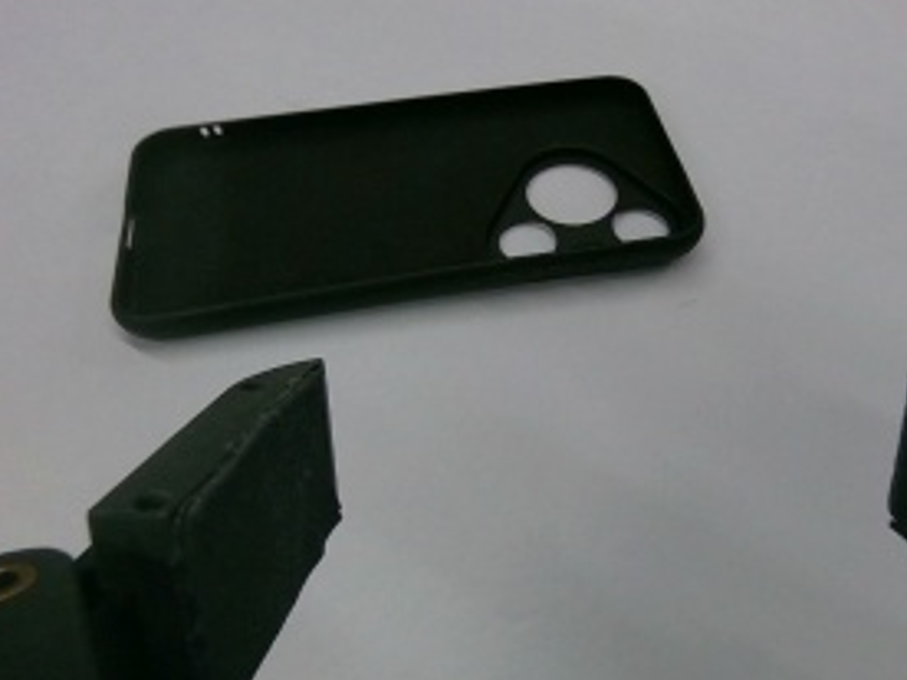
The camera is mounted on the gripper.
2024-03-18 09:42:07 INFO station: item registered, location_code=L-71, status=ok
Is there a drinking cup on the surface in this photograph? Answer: No, there is no drinking cup in view.
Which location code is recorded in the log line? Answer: The recorded location code is L-71.
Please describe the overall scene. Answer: A black phone case lies on a plain, pale surface with its hollow interior facing up. Its camera cut-outs are towards the right-hand end. Dark gripper fingers appear in the foreground, one at the lower left and another just visible at the right edge.
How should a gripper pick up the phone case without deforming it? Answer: Grip it gently by the edges.
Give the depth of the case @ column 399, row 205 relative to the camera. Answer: About 22.3 cm
